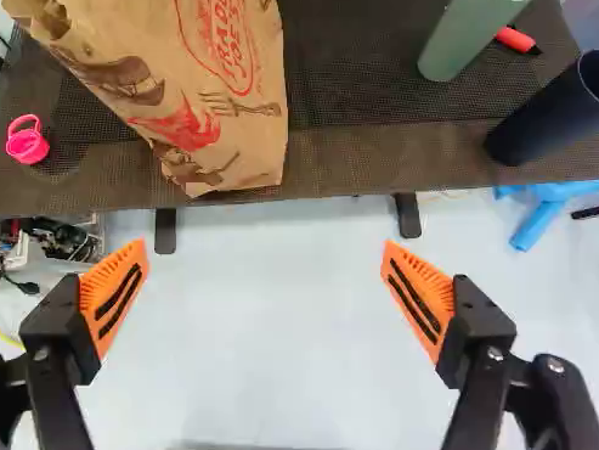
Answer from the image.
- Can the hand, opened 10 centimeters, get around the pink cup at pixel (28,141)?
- Yes
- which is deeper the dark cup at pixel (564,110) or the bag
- The dark cup
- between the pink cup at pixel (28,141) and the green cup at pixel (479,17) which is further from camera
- The pink cup
